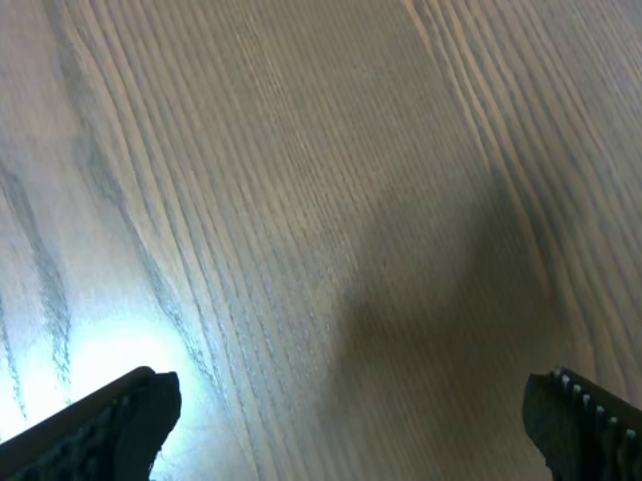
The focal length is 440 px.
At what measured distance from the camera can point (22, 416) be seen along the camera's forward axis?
8.38 inches

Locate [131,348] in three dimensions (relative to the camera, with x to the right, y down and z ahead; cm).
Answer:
(-9.3, 5.3, 22.1)

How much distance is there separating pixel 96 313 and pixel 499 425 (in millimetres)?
215

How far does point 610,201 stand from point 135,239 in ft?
0.897

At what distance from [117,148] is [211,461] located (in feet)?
0.546

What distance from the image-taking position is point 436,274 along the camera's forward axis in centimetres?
23.6

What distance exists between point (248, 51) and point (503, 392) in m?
0.238

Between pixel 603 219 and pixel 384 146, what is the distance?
0.462ft

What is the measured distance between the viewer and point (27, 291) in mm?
222

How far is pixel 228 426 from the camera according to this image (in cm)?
21.7

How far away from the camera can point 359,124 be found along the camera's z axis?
0.248 metres

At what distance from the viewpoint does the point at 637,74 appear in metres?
0.268

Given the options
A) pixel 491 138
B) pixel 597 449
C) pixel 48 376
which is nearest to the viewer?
pixel 597 449

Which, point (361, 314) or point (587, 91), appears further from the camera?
point (587, 91)

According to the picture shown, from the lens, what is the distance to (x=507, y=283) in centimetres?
23.8

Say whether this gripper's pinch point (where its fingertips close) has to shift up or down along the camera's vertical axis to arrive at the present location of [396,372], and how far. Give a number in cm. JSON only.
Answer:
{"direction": "down", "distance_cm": 3.6}

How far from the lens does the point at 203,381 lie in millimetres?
220

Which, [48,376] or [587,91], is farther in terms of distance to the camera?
[587,91]

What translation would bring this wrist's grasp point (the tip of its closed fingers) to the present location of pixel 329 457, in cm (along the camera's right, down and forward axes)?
(-0.2, 7.5, 12.2)

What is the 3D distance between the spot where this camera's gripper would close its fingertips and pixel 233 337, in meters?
0.140

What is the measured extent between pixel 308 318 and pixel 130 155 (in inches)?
5.00

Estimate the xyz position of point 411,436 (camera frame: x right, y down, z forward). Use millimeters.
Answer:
(47, 102, 221)

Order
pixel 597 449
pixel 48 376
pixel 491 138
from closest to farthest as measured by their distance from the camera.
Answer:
pixel 597 449 < pixel 48 376 < pixel 491 138

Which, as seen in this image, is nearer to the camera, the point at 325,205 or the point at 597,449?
the point at 597,449

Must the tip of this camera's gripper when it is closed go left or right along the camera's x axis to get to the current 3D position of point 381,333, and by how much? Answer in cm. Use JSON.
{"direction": "right", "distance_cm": 2.6}

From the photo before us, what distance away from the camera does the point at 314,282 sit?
0.232 m

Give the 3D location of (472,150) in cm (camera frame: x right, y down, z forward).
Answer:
(9.0, -5.3, 25.0)
